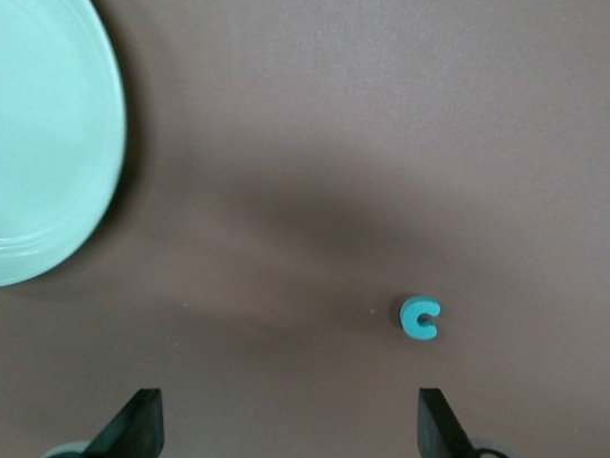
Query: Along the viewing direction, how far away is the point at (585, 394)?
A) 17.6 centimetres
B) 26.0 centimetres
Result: B)
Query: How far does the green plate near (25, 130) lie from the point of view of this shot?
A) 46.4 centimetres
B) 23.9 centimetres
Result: B)
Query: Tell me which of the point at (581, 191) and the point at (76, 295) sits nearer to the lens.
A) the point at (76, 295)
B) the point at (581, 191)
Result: B)
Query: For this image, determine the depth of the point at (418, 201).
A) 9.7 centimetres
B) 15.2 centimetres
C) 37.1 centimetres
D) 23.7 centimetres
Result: D)
